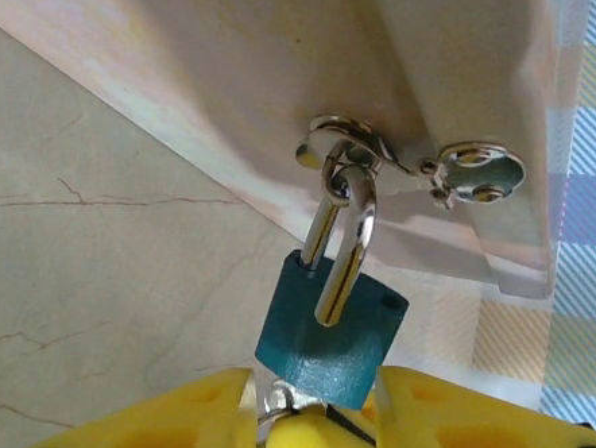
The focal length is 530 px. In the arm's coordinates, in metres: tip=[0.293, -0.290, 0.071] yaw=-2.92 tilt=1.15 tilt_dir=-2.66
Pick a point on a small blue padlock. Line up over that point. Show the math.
Small blue padlock: pixel (332, 321)
Where the gripper would land: (95, 337)
Gap right in the picture ≈ 0.007 m
Gap up in the picture ≈ 0.011 m
Picture right, in the arm's axes = (cos(yaw), sin(yaw)) = (cos(-2.92), sin(-2.92)) = (-0.976, -0.220)
Picture up, in the arm's axes = (-sin(yaw), cos(yaw)) = (0.220, -0.976)
Move = gap right × picture right + gap up × picture up = 0.007 × (-0.976, -0.220) + 0.011 × (0.220, -0.976) = (-0.004, -0.012) m
Target = tip + move = (0.293, -0.290) + (-0.004, -0.012) = (0.289, -0.302) m
Distance to move = √((-0.004)² + (-0.012)²) = 0.013 m
Already lined up (within 0.02 m)? 0.013 < 0.02, so yes
